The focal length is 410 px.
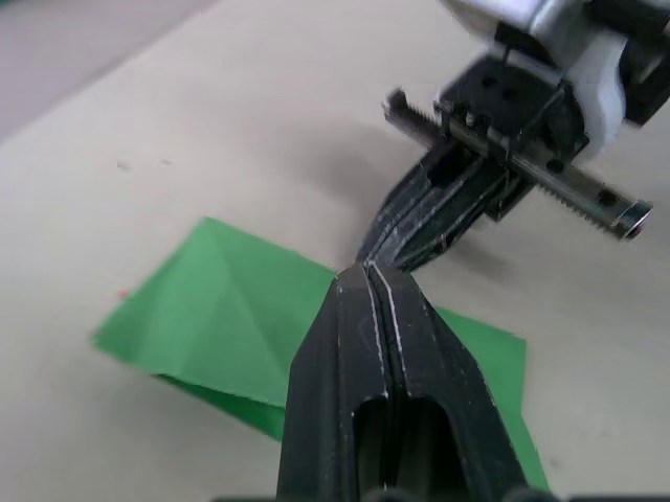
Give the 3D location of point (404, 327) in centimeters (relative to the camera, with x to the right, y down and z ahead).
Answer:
(1.1, 1.3, 6.8)

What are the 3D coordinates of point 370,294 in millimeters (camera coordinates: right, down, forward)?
(6, 8, 73)

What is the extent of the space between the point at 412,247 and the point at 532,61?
3.22 inches

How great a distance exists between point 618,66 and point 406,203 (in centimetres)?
9.4

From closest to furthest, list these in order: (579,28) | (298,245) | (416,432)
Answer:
(416,432), (579,28), (298,245)

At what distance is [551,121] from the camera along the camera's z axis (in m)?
0.152

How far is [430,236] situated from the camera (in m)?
0.157

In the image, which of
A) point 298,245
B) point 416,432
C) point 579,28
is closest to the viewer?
point 416,432

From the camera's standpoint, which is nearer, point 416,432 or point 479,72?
point 416,432

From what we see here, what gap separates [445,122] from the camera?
16.4cm

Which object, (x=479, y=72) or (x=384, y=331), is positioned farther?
(x=479, y=72)

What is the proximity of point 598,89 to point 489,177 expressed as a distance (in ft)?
0.168

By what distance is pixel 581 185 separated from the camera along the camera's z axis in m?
0.142

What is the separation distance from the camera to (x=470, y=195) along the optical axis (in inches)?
6.28

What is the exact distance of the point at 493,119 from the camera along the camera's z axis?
14.9cm

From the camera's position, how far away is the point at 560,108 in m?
0.151

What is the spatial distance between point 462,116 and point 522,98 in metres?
0.022

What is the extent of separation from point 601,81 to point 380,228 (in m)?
0.099

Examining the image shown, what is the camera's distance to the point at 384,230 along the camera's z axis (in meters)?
0.165

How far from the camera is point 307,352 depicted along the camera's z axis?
71 mm

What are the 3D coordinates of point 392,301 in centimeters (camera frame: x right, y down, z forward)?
(1.0, 0.9, 7.2)

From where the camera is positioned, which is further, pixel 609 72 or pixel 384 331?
pixel 609 72

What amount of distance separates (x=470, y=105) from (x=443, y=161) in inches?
0.94
